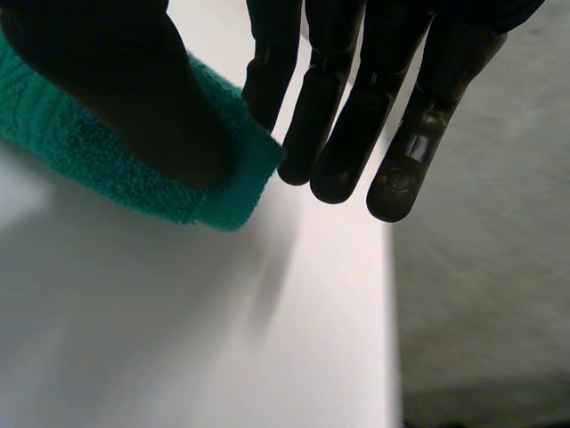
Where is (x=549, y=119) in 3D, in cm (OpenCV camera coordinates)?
(44.9, -15.5, 58.4)

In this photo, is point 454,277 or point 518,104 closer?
point 518,104

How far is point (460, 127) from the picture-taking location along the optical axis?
2.043ft

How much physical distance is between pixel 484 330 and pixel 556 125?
0.557 m

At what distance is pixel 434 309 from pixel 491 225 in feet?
0.954

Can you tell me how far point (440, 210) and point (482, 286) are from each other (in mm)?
247

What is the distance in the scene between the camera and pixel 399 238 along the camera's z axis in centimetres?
79.5

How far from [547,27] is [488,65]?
8.4cm

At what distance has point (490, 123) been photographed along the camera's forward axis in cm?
60.8

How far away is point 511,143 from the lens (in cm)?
61.9

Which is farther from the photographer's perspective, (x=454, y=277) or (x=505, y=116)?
(x=454, y=277)

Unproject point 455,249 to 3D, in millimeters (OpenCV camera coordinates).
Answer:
(385, 85, 775)

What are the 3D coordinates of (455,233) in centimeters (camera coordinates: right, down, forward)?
(37.4, 4.8, 75.2)

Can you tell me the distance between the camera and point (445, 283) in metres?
0.841

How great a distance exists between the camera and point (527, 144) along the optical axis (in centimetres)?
61.4

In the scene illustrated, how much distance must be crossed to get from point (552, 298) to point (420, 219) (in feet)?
1.216

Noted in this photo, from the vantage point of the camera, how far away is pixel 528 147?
61.7 centimetres

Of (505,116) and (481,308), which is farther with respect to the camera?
(481,308)

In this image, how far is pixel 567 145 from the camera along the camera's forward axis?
23.66 inches

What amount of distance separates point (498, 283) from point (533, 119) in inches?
15.43

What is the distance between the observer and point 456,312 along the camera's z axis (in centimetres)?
88.9
